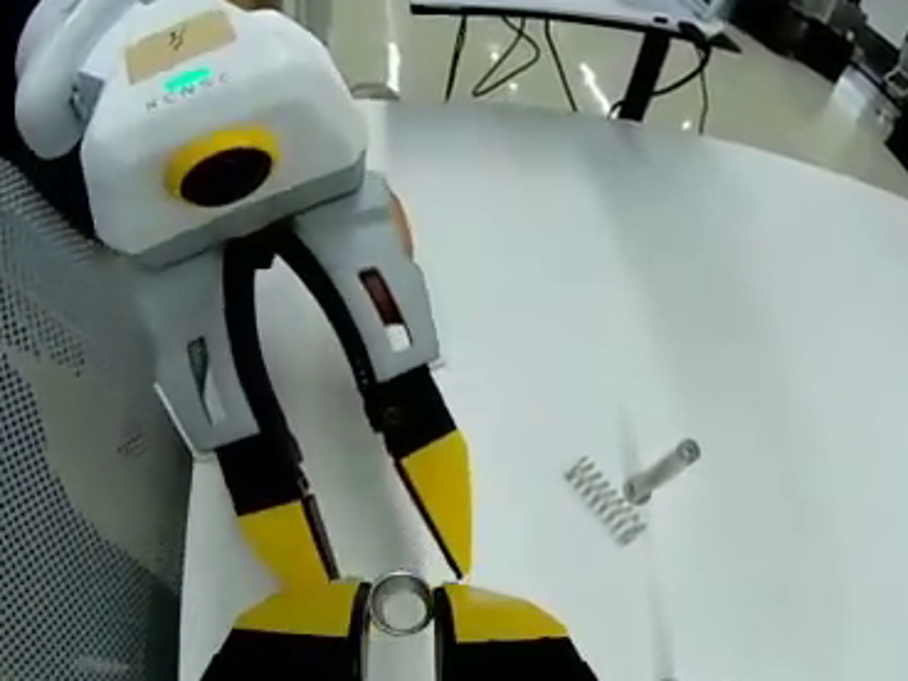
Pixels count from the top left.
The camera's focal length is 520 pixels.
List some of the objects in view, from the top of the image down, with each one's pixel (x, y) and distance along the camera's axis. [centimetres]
1. silver metal bolt: [642, 487], 24.2 cm
2. metal spring: [623, 521], 24.4 cm

